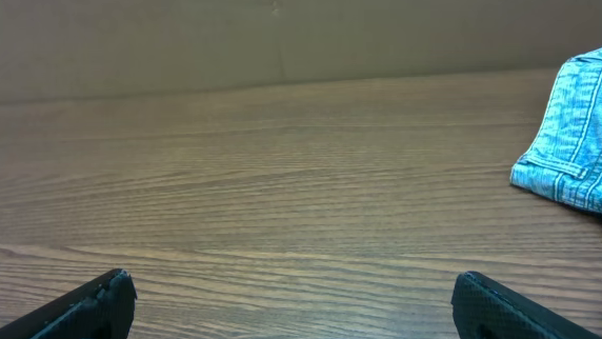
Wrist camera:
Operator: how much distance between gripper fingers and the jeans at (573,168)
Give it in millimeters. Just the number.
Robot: 308
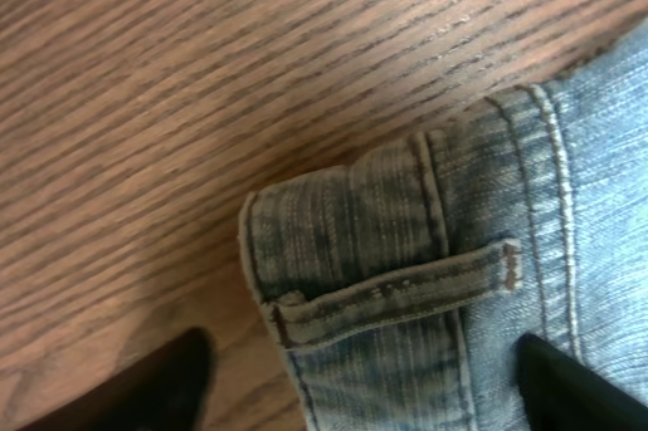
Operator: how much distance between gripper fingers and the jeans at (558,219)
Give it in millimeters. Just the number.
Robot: 54
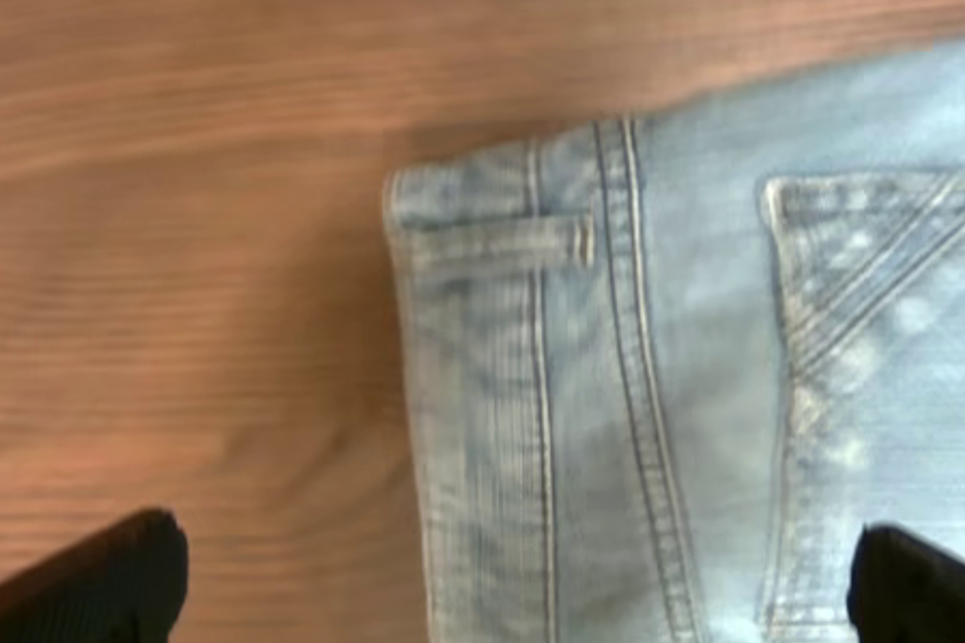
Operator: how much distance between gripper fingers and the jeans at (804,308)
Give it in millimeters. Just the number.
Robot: 144
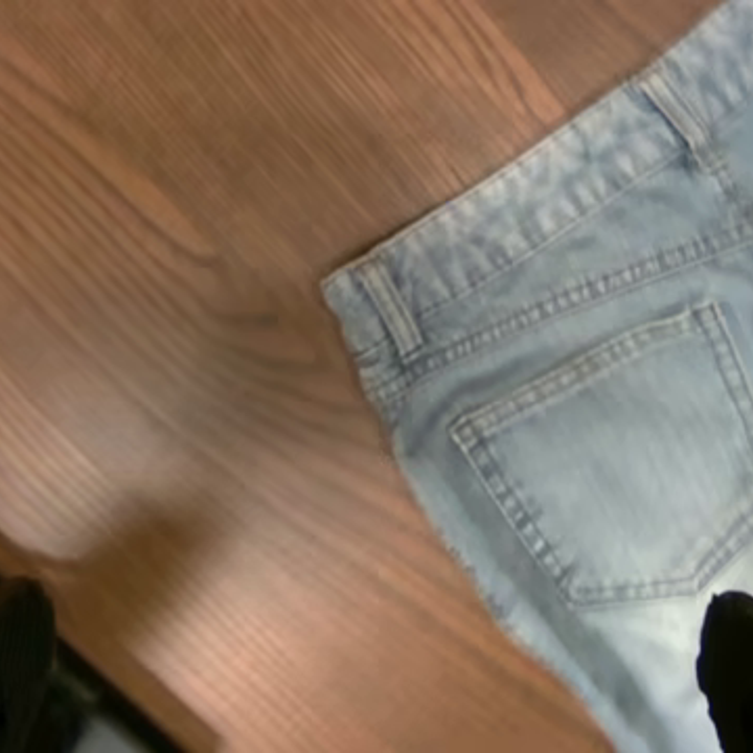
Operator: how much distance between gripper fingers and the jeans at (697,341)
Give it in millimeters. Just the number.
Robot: 277
